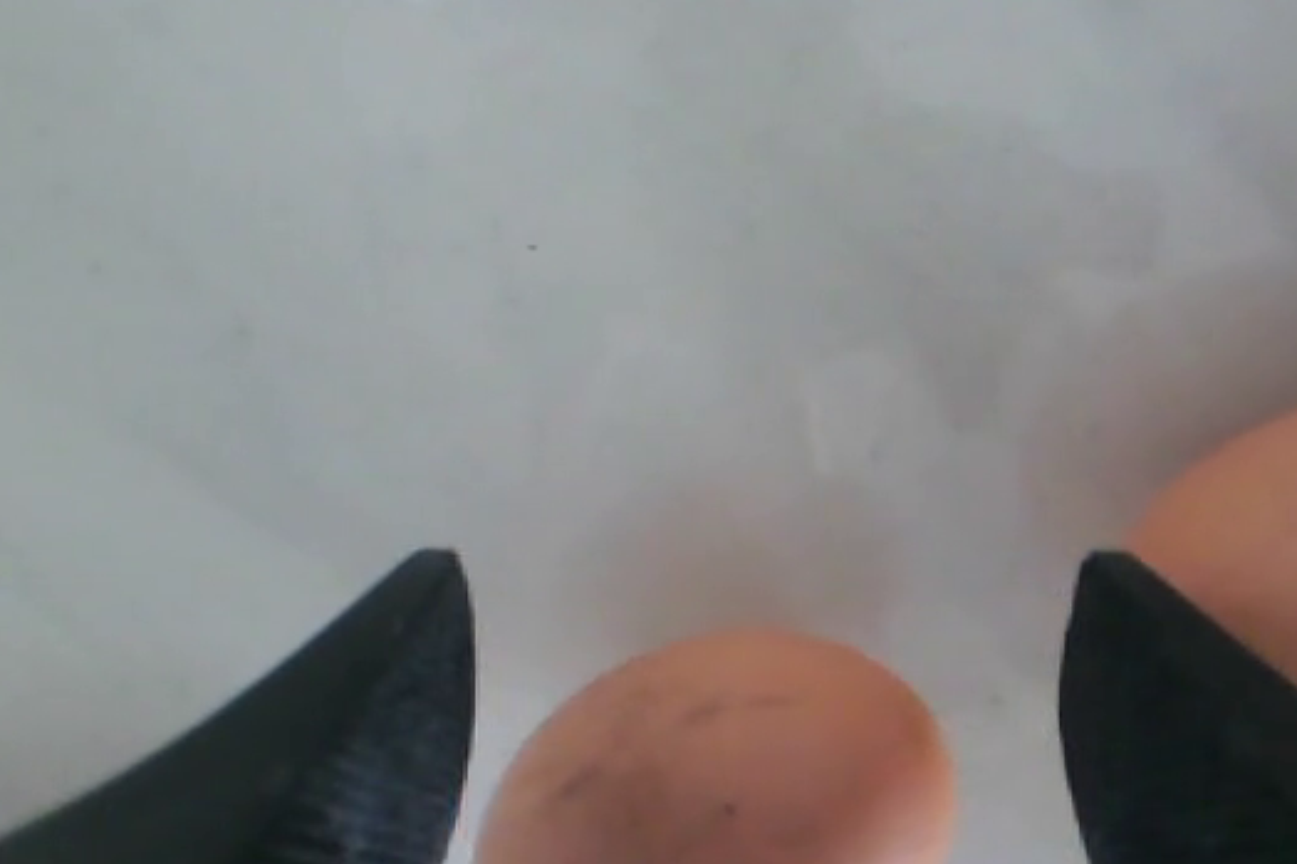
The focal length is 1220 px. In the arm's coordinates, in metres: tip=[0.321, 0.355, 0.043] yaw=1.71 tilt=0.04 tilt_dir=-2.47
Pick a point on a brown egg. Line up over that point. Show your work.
Brown egg: at (743, 795)
Spot straight below the gripper: (780, 462)
Gap right in the image: about -0.002 m
Gap up in the image: about -0.018 m
Image right, in the arm's axes = (cos(yaw), sin(yaw)) = (cos(1.71), sin(1.71)) = (-0.139, 0.990)
Image up, in the arm's axes = (-sin(yaw), cos(yaw)) = (-0.990, -0.139)
Move = gap right * image right + gap up * image up = -0.002 * (-0.139, 0.990) + (-0.018) * (-0.990, -0.139) = (0.018, 0.001) m
Goal = tip + move = (0.321, 0.355) + (0.018, 0.001) = (0.339, 0.356) m
Length of the move = sqrt(0.018^2 + 0.001^2) = 0.018 m
Lined up to begin with (within 0.02 m)? 0.018 < 0.02, so yes
